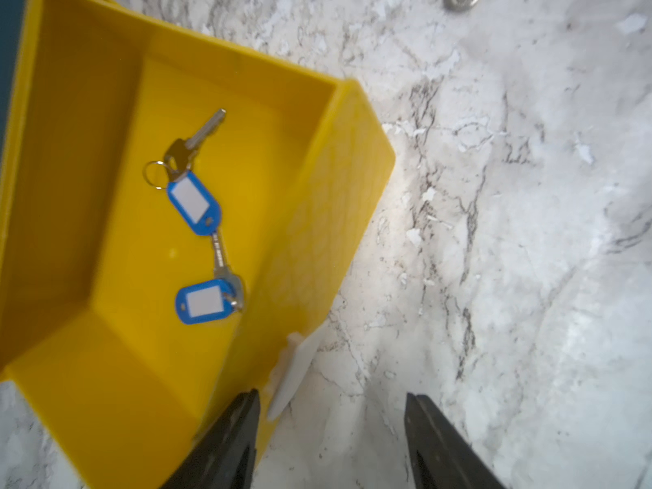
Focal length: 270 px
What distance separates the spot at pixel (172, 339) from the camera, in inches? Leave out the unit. 7.5
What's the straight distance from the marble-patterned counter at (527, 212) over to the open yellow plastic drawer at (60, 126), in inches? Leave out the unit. 9.8
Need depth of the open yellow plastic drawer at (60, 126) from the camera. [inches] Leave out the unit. 6.4
